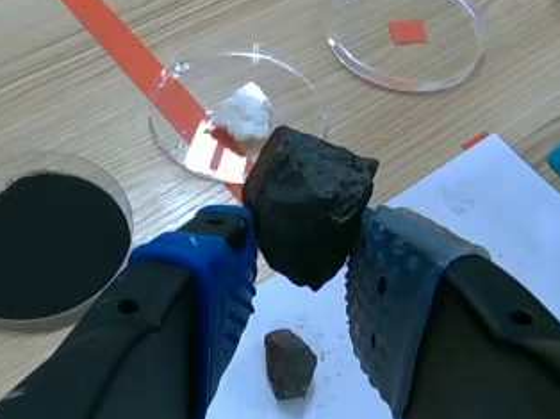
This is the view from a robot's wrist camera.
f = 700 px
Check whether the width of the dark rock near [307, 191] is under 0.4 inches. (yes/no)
No.

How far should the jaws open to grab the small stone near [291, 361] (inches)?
About 0.8 inches.

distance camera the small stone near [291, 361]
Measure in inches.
About 10.5 inches.

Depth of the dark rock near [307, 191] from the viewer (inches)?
About 5.3 inches.

